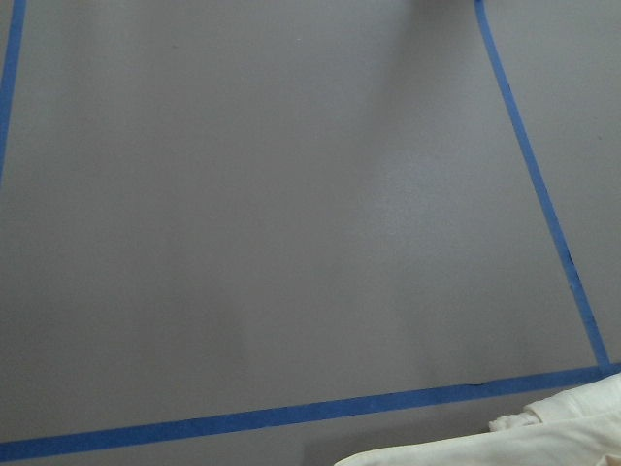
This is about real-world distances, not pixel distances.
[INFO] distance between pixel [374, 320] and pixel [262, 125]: 6.6 in
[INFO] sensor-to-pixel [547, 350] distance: 12.1 in
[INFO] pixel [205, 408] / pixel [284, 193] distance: 5.9 in
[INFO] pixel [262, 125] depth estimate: 13.6 in
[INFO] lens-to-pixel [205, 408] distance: 10.4 in
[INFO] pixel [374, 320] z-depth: 11.7 in
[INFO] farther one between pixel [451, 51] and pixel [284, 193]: Pixel [451, 51]
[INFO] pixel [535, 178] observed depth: 14.2 in
